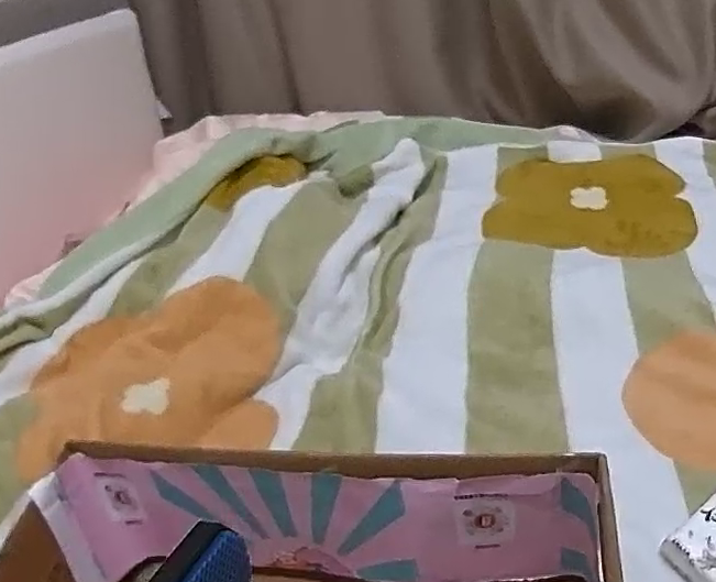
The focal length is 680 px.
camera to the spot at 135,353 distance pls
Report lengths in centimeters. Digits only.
58.5
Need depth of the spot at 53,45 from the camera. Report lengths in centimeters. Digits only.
88.7
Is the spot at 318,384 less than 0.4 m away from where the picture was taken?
No
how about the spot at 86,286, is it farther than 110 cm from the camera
No
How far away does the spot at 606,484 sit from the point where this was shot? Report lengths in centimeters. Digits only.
27.2
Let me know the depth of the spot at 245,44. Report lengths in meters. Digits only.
1.172
